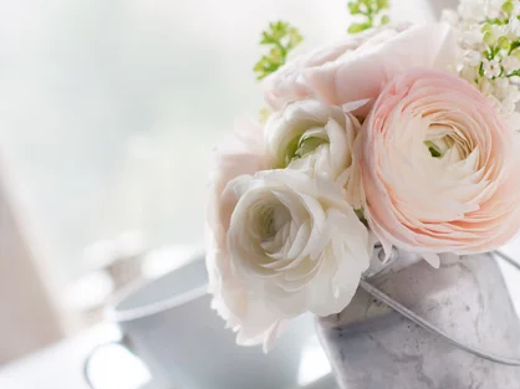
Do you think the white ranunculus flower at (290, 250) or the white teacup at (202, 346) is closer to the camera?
The white ranunculus flower.

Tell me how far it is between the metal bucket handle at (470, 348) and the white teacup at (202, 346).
7.3 inches.

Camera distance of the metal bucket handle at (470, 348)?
22.4 inches.

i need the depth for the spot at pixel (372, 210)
21.4 inches.

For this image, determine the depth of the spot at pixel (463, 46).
22.7 inches.

